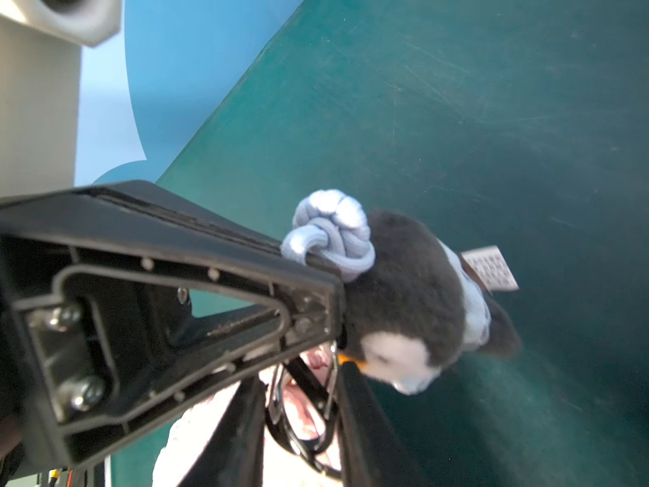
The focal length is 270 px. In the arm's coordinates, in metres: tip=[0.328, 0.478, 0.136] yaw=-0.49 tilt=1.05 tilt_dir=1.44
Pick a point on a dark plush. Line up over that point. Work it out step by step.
Dark plush: at (408, 291)
Spot straight below the gripper: (292, 387)
Error right in the picture ≈ 0.042 m
Error up in the picture ≈ 0.028 m
Picture right, in the arm's axes = (cos(yaw), sin(yaw)) = (cos(-0.49), sin(-0.49)) = (0.882, -0.471)
Picture up, in the arm's axes = (-sin(yaw), cos(yaw)) = (0.471, 0.882)
Move = error right · picture right + error up · picture up = 0.042 · (0.882, -0.471) + 0.028 · (0.471, 0.882) = (0.050, 0.005) m
New position = tip + move = (0.328, 0.478) + (0.050, 0.005) = (0.378, 0.483) m
Distance to move = √(0.050² + 0.005²) = 0.050 m
Already lined up (within 0.02 m)? 0.050 ≥ 0.02, so no
